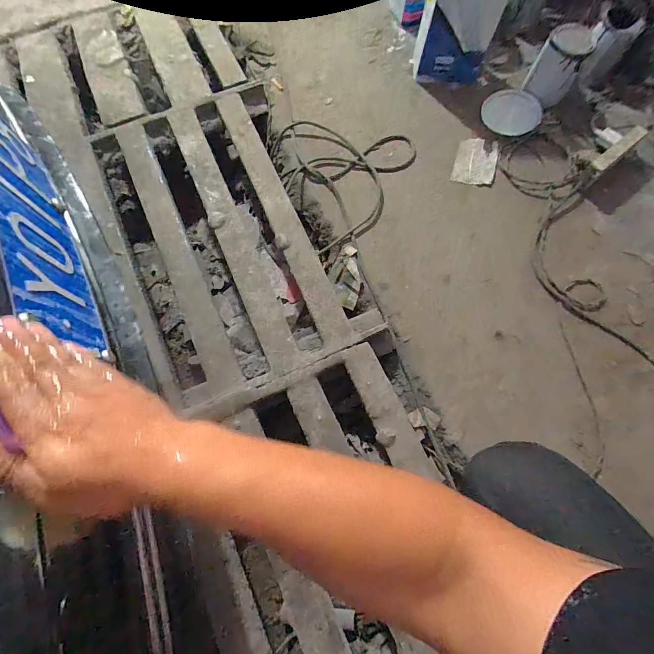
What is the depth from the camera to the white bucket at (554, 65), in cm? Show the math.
Edges: (590, 28), (542, 107)
Actual size parallel to the image plane: about 22.4 cm
Size in pixels = sqrt((590 - 542)^2 + (107 - 28)^2) = 92 px
Focal length: about 340 px
Depth = focal length * actual size / size in pixels = 340 * 22.4 / 92 = 82.8 cm
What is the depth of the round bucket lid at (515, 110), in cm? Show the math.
Edges: (480, 113), (543, 113)
Actual size parallel to the image plane: about 16.1 cm
Size in pixels = 543 - 480 = 63 px
Depth = focal length * actual size / size in pixels = 340 * 16.1 / 63 = 86.9 cm
